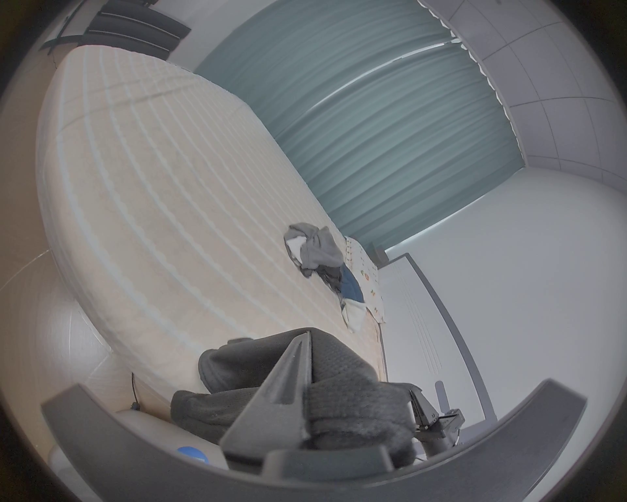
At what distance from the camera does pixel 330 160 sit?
1566mm

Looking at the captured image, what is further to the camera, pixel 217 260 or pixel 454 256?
pixel 454 256

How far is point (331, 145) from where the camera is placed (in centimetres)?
150.2

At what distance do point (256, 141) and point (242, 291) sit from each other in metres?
0.917

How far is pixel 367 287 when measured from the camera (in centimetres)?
101.5

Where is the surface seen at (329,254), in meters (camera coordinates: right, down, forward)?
(0.064, 0.013, 0.651)

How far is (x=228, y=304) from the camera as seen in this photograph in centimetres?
30.5

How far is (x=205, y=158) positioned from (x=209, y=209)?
0.210m

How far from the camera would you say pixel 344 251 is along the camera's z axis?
127.1cm

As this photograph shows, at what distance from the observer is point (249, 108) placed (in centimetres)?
115.0

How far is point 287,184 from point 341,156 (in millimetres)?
895

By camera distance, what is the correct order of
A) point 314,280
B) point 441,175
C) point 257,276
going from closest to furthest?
1. point 257,276
2. point 314,280
3. point 441,175

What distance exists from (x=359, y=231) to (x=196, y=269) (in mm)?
1749

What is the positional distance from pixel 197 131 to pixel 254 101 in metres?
1.537

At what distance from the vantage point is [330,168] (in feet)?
5.236

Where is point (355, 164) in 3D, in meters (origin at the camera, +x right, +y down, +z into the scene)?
(0.417, -0.857, 1.540)

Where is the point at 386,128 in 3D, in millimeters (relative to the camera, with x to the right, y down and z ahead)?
(706, -1175, 1330)

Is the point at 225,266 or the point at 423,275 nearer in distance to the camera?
the point at 225,266

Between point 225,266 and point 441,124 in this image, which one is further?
point 441,124

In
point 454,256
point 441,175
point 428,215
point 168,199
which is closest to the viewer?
point 168,199

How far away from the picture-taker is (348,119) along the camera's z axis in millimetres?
1361

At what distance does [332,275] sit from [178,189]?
23.86 inches

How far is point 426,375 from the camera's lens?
589 mm
